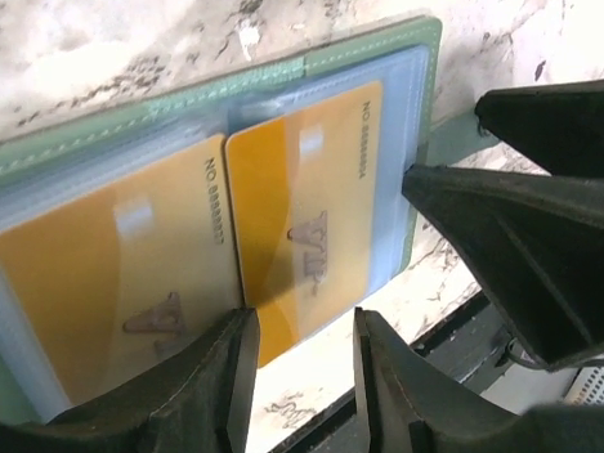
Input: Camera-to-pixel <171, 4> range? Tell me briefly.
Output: I'd say 4 inches.
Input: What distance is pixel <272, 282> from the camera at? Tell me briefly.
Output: Approximately 6 inches.
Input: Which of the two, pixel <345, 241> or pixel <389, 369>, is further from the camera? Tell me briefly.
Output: Pixel <345, 241> sits farther back.
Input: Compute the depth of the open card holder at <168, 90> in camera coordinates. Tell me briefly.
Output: Maybe 5 inches.
